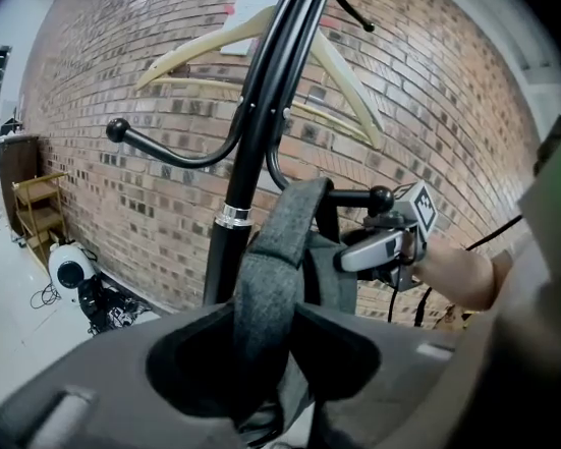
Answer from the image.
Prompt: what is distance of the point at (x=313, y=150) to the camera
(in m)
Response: 0.440 m

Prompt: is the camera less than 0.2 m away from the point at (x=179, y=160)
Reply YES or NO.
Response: YES

